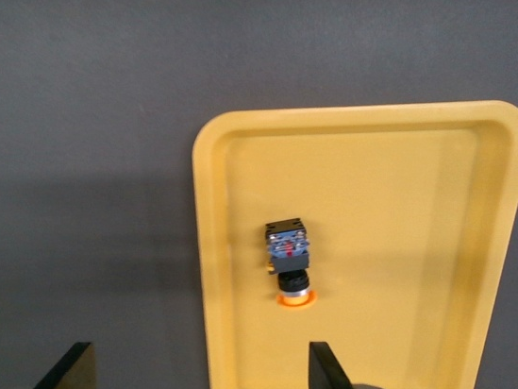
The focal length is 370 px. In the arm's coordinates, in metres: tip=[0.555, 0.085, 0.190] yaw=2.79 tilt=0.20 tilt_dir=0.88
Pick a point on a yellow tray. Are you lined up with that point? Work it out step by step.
Yellow tray: pixel (386, 187)
Where the gripper would land: (216, 237)
Gap right in the picture ≈ 0.151 m
Gap up in the picture ≈ 0.038 m
Picture right, in the arm's axes = (cos(yaw), sin(yaw)) = (cos(2.79), sin(2.79)) = (-0.939, 0.344)
Picture up, in the arm's axes = (-sin(yaw), cos(yaw)) = (-0.344, -0.939)
Move = gap right × picture right + gap up × picture up = 0.151 × (-0.939, 0.344) + 0.038 × (-0.344, -0.939) = (-0.155, 0.016) m
New position = tip + move = (0.555, 0.085) + (-0.155, 0.016) = (0.400, 0.101) m
Distance to move = √((-0.155)² + 0.016²) = 0.156 m
Lined up (within 0.02 m)? 0.156 ≥ 0.02, so no
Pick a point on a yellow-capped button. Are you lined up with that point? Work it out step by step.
Yellow-capped button: pixel (291, 258)
Where the gripper would land: (216, 237)
Gap right in the picture ≈ 0.065 m
Gap up in the picture ≈ -0.018 m
Picture right, in the arm's axes = (cos(yaw), sin(yaw)) = (cos(2.79), sin(2.79)) = (-0.939, 0.344)
Picture up, in the arm's axes = (-sin(yaw), cos(yaw)) = (-0.344, -0.939)
Move = gap right × picture right + gap up × picture up = 0.065 × (-0.939, 0.344) + (-0.018) × (-0.344, -0.939) = (-0.055, 0.039) m
New position = tip + move = (0.555, 0.085) + (-0.055, 0.039) = (0.500, 0.124) m
Distance to move = √((-0.055)² + 0.039²) = 0.067 m
Lined up (within 0.02 m)? 0.067 ≥ 0.02, so no
